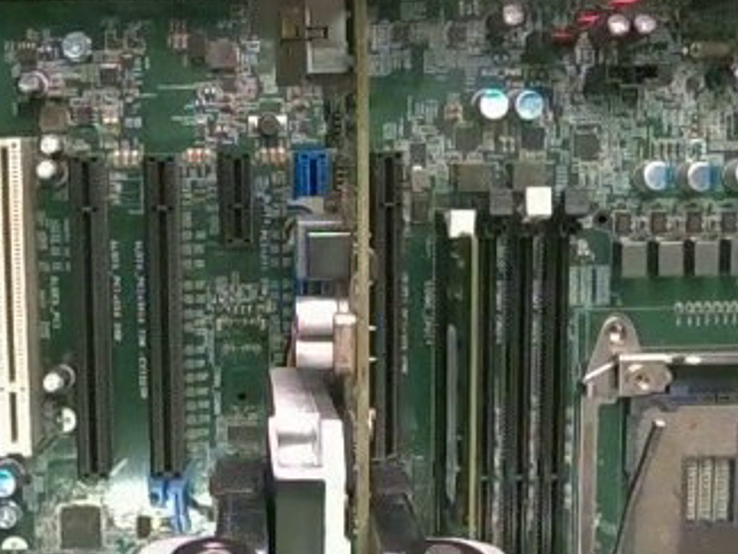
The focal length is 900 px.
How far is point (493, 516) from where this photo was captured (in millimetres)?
268

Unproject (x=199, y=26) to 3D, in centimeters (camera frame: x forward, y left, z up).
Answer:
(23.9, 4.7, 6.9)

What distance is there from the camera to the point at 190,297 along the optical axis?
0.248 metres

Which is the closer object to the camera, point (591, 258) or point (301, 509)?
point (301, 509)

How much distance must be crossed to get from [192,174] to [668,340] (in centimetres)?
14.4

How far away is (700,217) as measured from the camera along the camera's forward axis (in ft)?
0.872

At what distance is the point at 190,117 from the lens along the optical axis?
24.1 centimetres

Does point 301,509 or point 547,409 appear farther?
point 547,409

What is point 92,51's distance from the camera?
23.5 centimetres

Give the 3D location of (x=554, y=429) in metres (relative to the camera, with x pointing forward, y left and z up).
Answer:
(0.267, -0.052, -0.043)

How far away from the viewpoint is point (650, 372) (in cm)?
26.5

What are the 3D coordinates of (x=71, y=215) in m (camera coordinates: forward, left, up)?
(0.239, 0.082, 0.017)

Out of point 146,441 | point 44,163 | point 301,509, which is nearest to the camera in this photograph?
point 301,509

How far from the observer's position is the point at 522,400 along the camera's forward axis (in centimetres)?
26.4

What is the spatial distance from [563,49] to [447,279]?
2.82 inches

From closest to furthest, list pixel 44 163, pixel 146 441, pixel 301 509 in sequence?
pixel 301 509 < pixel 44 163 < pixel 146 441

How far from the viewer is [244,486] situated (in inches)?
5.61

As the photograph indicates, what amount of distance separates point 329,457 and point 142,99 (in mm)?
138

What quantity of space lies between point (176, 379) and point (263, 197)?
0.183 ft

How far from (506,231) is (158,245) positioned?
9.5cm

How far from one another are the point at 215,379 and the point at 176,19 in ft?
0.331

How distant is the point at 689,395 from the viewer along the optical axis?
0.890 ft

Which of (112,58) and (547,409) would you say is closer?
(112,58)
